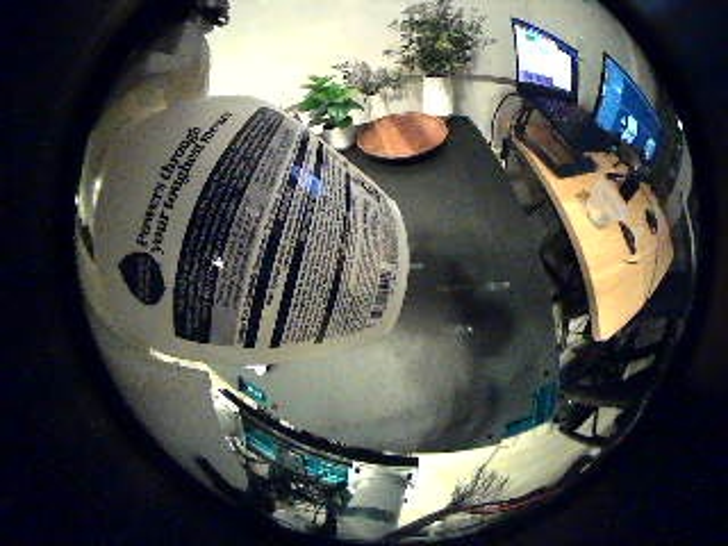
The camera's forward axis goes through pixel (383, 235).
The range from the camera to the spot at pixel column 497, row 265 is 258mm.
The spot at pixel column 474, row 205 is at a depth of 326mm.
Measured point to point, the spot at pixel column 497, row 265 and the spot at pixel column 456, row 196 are 163mm apart.
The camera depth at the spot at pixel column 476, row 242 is 287mm.
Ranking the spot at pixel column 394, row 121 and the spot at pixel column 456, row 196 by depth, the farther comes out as the spot at pixel column 394, row 121.
